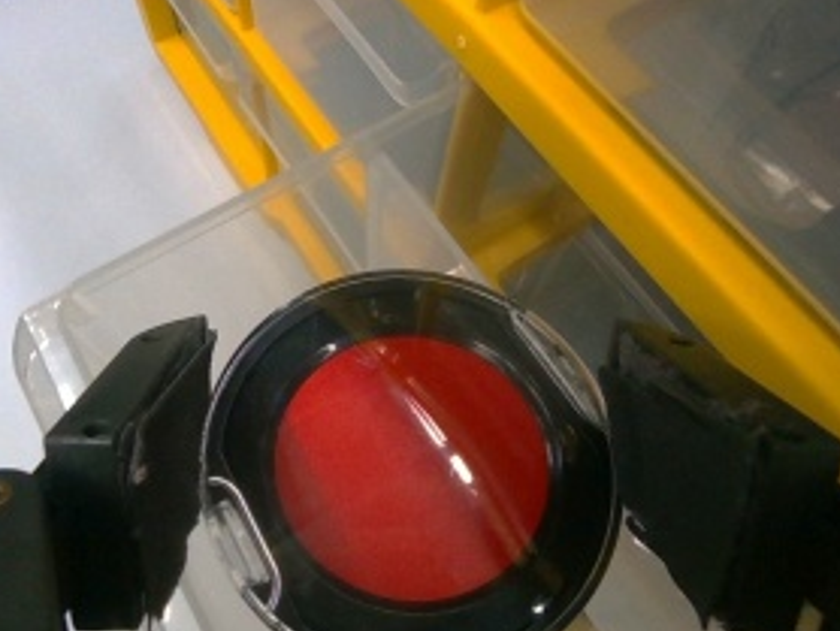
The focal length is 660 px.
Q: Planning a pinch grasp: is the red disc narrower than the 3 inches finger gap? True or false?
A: true
